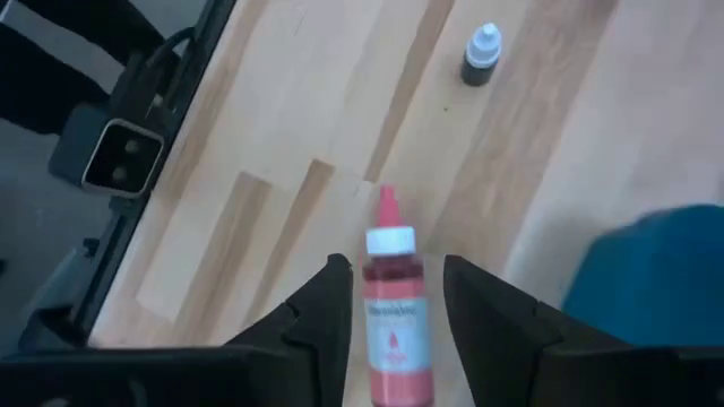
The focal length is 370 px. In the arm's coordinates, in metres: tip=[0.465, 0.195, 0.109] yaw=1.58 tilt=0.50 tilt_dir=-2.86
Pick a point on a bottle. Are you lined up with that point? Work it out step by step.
Bottle: at (483, 44)
Going straight down, the gripper lands at: (409, 258)
Error right in the image ≈ 0.041 m
Error up in the image ≈ 0.110 m
Image right, in the arm's axes = (cos(yaw), sin(yaw)) = (cos(1.58), sin(1.58)) = (-0.009, 1.000)
Image up, in the arm's axes = (-sin(yaw), cos(yaw)) = (-1.000, -0.009)
Move = error right × image right + error up × image up = 0.041 × (-0.009, 1.000) + 0.110 × (-1.000, -0.009) = (-0.110, 0.040) m
Goal = tip + move = (0.465, 0.195) + (-0.110, 0.040) = (0.355, 0.235) m
Length of the move = √((-0.110)² + 0.040²) = 0.117 m
Lined up (within 0.02 m)? 0.117 ≥ 0.02, so no
